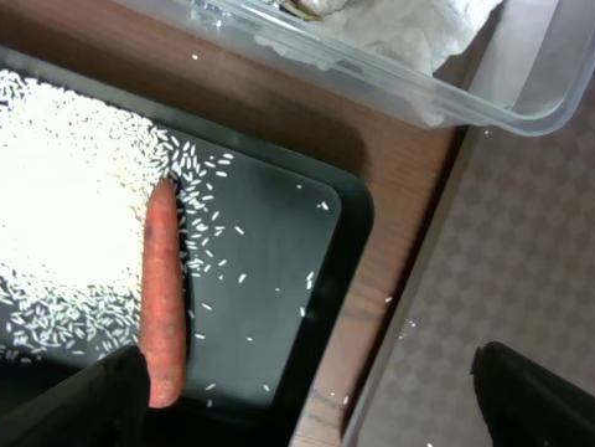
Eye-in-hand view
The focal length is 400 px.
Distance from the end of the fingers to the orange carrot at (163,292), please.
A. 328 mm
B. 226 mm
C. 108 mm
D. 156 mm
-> D
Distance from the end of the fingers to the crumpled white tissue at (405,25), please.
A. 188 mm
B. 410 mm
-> A
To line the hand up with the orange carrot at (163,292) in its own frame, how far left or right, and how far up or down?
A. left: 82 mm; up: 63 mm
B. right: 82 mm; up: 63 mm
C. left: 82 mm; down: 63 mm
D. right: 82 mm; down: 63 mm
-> C
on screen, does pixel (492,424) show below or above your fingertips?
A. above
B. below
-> B
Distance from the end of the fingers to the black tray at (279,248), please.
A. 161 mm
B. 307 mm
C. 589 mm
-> A
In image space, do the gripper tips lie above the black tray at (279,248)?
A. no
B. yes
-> A
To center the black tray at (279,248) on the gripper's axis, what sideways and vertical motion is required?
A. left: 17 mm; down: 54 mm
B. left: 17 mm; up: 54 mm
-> A
